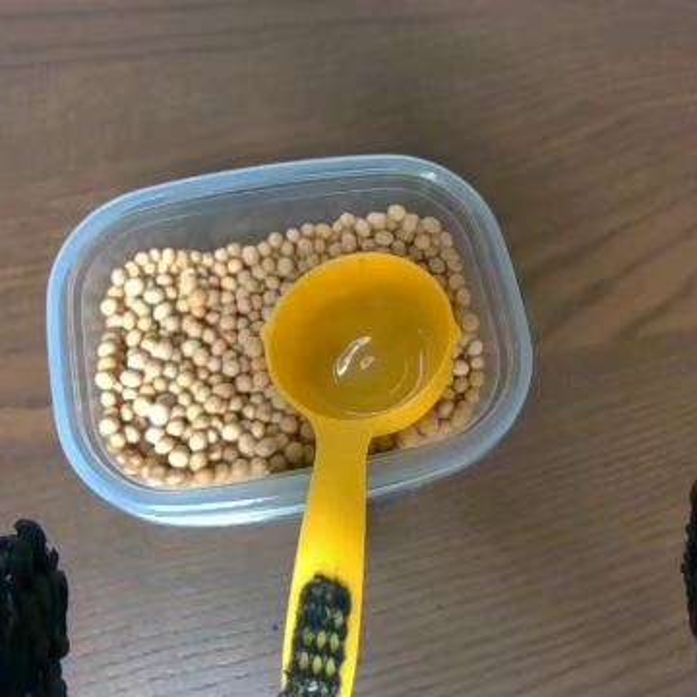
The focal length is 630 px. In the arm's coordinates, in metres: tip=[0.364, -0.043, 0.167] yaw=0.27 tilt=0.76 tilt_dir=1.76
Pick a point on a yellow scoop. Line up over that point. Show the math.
Yellow scoop: at (363, 332)
Where the gripper would land: (327, 566)
Error right in the image ≈ 0.013 m
Error up in the image ≈ 0.083 m
Image right, in the arm's axes = (cos(yaw), sin(yaw)) = (cos(0.27), sin(0.27)) = (0.964, 0.267)
Image up, in the arm's axes = (-sin(yaw), cos(yaw)) = (-0.267, 0.964)
Move = error right × image right + error up × image up = 0.013 × (0.964, 0.267) + 0.083 × (-0.267, 0.964) = (-0.010, 0.083) m
Target = tip + move = (0.364, -0.043) + (-0.010, 0.083) = (0.354, 0.040) m
Length of the move = √((-0.010)² + 0.083²) = 0.084 m
Lined up already (within 0.02 m)? 0.084 ≥ 0.02, so no
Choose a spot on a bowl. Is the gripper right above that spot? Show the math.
Bowl: at (204, 212)
Where the gripper would land: (327, 566)
Error right in the image ≈ -0.048 m
Error up in the image ≈ 0.123 m
Image right, in the arm's axes = (cos(yaw), sin(yaw)) = (cos(0.27), sin(0.27)) = (0.964, 0.267)
Image up, in the arm's axes = (-sin(yaw), cos(yaw)) = (-0.267, 0.964)
Move = error right × image right + error up × image up = -0.048 × (0.964, 0.267) + 0.123 × (-0.267, 0.964) = (-0.079, 0.106) m
Target = tip + move = (0.364, -0.043) + (-0.079, 0.106) = (0.285, 0.063) m
Length of the move = √((-0.079)² + 0.106²) = 0.132 m
Lined up (within 0.02 m)? 0.132 ≥ 0.02, so no
